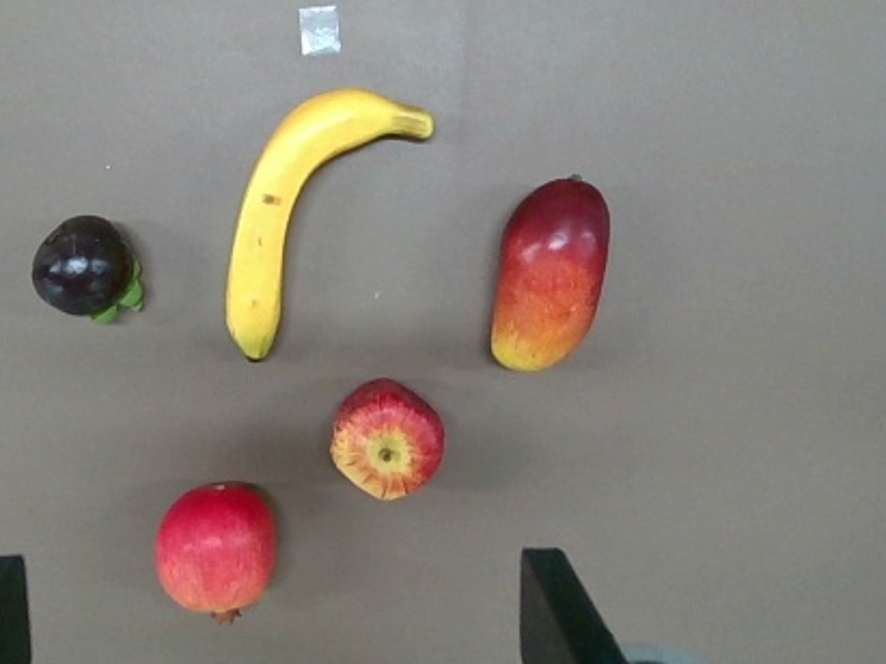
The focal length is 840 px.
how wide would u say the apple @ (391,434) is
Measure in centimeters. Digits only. 6.7
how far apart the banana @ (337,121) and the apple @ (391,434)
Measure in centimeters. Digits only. 18.8
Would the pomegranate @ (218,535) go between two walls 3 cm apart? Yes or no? no
